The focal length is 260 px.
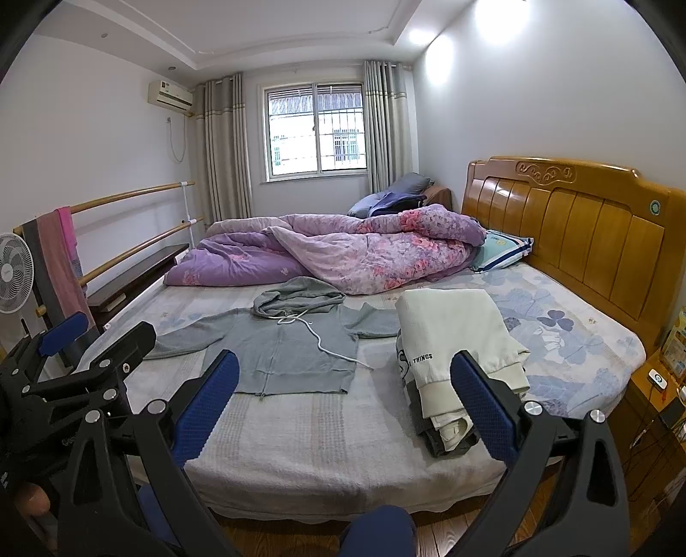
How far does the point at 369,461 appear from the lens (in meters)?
0.380

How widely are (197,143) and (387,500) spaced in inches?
151.73

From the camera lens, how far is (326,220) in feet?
4.862

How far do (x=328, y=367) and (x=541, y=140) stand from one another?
1484 millimetres

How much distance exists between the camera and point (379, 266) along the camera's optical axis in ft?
3.322

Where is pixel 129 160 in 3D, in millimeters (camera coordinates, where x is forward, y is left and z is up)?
(1663, 1969, 1120)

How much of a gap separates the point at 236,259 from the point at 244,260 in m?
0.049

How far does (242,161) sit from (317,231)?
222.4 centimetres

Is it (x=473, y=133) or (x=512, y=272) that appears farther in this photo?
(x=473, y=133)

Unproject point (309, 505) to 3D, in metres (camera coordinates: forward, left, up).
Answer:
(0.334, 0.055, -0.396)

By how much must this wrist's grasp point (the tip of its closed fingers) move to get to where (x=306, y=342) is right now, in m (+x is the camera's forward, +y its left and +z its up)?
(0.583, 0.096, -0.136)

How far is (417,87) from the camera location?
8.398 ft

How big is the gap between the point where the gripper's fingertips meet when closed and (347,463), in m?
0.377

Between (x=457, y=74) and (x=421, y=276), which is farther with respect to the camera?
(x=457, y=74)

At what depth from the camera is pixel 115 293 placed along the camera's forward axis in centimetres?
133.8

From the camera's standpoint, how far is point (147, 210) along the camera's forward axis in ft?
6.795

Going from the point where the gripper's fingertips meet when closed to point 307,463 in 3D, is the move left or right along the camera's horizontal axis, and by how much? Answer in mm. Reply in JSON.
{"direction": "left", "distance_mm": 60}

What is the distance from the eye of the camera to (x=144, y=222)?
6.681ft

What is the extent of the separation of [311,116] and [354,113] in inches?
22.04

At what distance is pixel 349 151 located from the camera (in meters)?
3.137

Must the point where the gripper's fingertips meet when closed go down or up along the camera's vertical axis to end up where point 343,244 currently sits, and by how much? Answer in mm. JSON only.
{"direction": "up", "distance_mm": 193}

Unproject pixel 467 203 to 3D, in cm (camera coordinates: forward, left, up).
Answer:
(174.1, -94.2, 57.2)

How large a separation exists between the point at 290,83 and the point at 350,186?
1634 millimetres

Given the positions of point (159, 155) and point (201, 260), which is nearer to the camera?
point (201, 260)

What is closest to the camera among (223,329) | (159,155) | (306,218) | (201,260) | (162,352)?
(162,352)

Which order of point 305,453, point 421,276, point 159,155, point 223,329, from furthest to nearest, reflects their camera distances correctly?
point 159,155 > point 421,276 > point 223,329 > point 305,453

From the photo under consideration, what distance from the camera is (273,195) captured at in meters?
3.246
